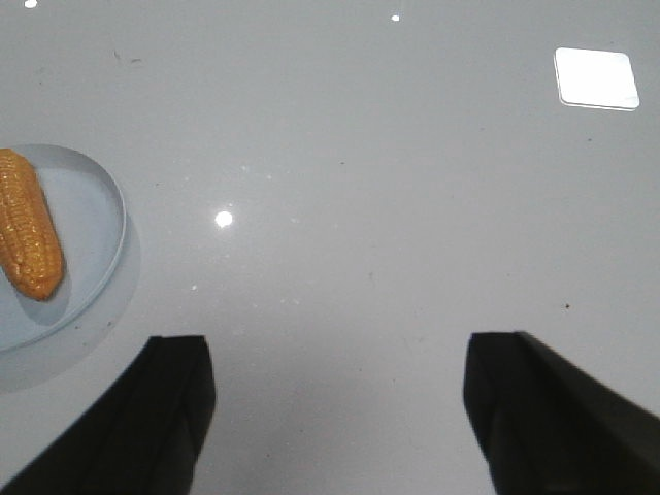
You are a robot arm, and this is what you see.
(1) What's the z-distance of the spot at pixel (x=131, y=407) from the camera? Answer in centimetres.
Solution: 8.8 centimeters.
(2) Report the depth value at the spot at pixel (x=576, y=318). Answer in centimetres.
Solution: 38.3 centimeters.
(3) For this photo, is the spot at pixel (x=580, y=460) or the spot at pixel (x=622, y=62) closer to the camera?
Solution: The spot at pixel (x=580, y=460).
(4) How far off is the spot at pixel (x=563, y=425) from the spot at pixel (x=131, y=407)? Answer in centimetres.
Solution: 7.3 centimeters.
